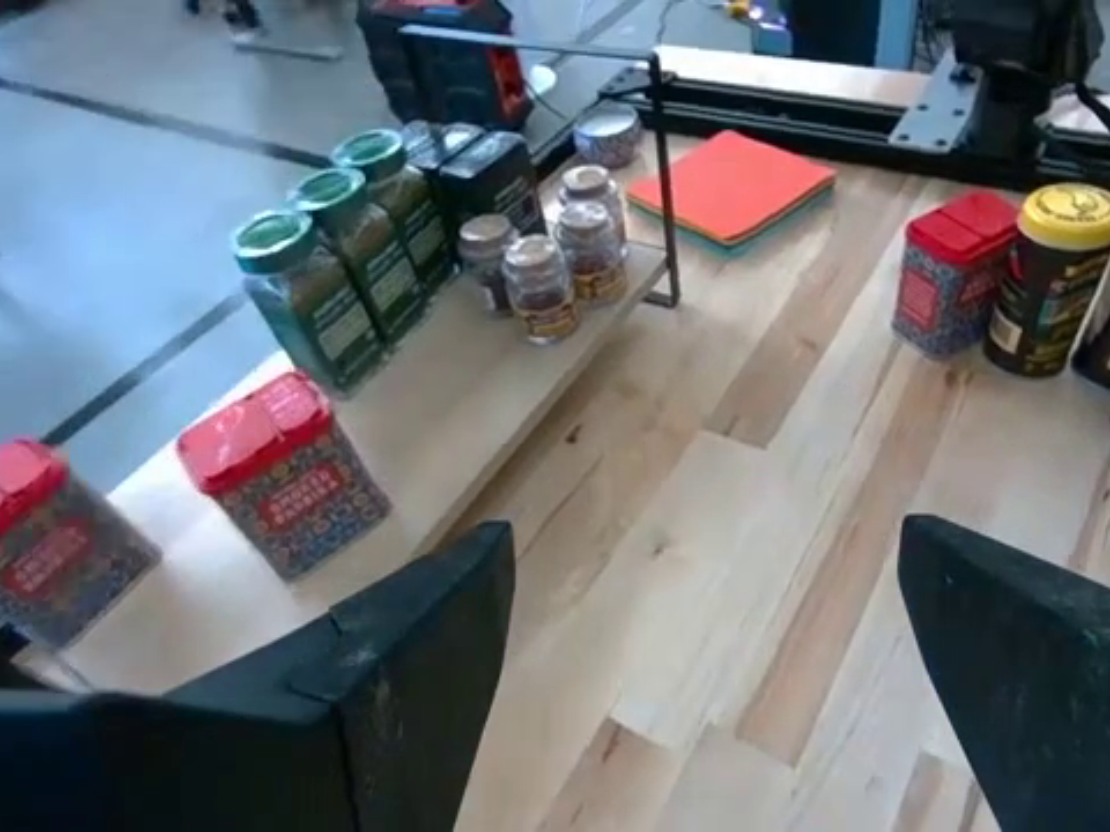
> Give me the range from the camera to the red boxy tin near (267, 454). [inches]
The camera sees the red boxy tin near (267, 454) at a depth of 12.9in.
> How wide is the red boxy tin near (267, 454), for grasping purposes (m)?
The red boxy tin near (267, 454) measures 0.060m across.
